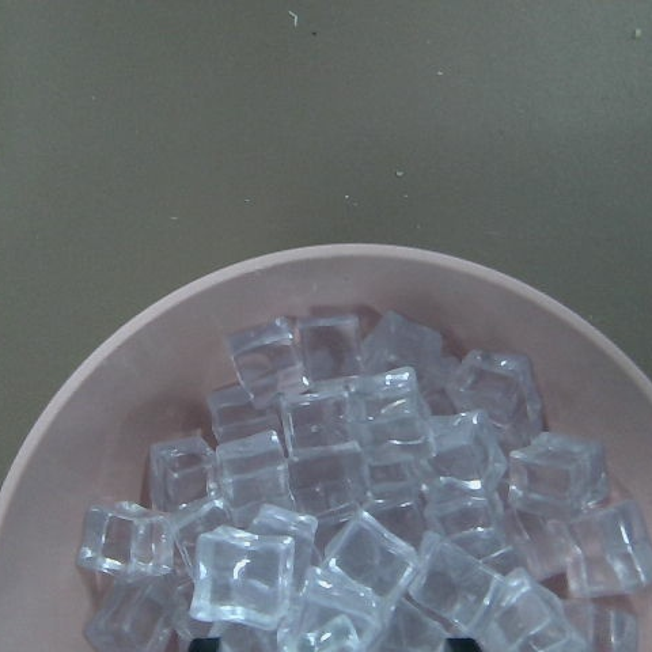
Query: What camera-frame translation would place the ice near (127, 537) exactly where the pink bowl near (139, 390) is (left/right, up/down, forward/back)?
a: right 1 centimeter, up 5 centimeters, back 1 centimeter
b: right 1 centimeter, down 5 centimeters, back 1 centimeter
Result: a
Query: Considering the gripper fingers open to 1.5 centimeters, is the ice too wide to fit between them?
a: Yes
b: No
Result: a
